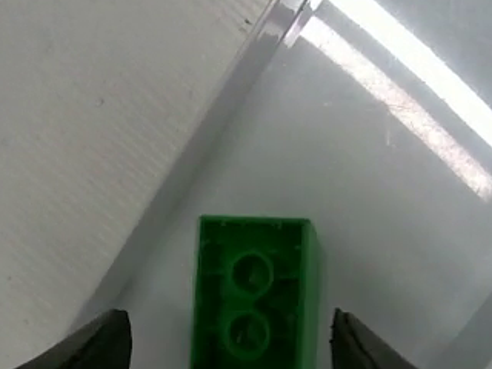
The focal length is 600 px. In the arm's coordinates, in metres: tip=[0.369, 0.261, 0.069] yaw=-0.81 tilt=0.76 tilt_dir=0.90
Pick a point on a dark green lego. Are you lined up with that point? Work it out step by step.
Dark green lego: pixel (255, 302)
Spot straight below the gripper: (241, 310)
Offset right in the image ~ 0.004 m
Offset up in the image ~ 0.002 m
Image right, in the arm's axes = (cos(yaw), sin(yaw)) = (cos(-0.81), sin(-0.81)) = (0.689, -0.724)
Image up, in the arm's axes = (-sin(yaw), cos(yaw)) = (0.724, 0.689)
Move = offset right * image right + offset up * image up = 0.004 * (0.689, -0.724) + 0.002 * (0.724, 0.689) = (0.004, -0.002) m
Goal = tip + move = (0.369, 0.261) + (0.004, -0.002) = (0.373, 0.259) m
Distance to move = sqrt(0.004**2 + (-0.002)**2) = 0.004 m
Lined up (within 0.02 m)? 0.004 < 0.02, so yes
